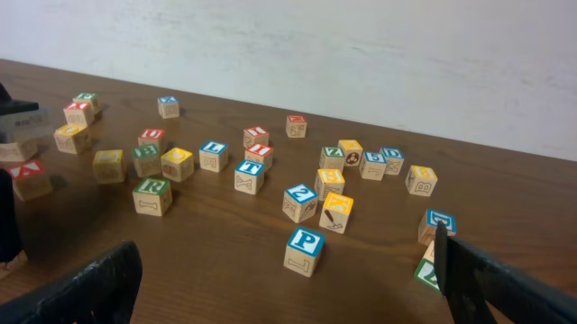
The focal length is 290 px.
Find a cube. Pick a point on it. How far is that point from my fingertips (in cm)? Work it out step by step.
Where the fingertips would meet: pixel (285, 268), depth: about 9.5 cm
Cube: pixel (307, 239), depth: about 28.1 cm
Forward = object depth - fingertip depth = 28.1 - 9.5 = 18.6 cm
Right of the fingertips: about 2.1 cm
Down from the fingertips: about 4.1 cm
Total distance = sqrt(forward^2 + right^2 + down^2) = sqrt(18.6^2 + 2.1^2 + 4.1^2) = 19.2 cm
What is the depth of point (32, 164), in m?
0.330
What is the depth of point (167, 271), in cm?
27.1
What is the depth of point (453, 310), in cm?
8.8
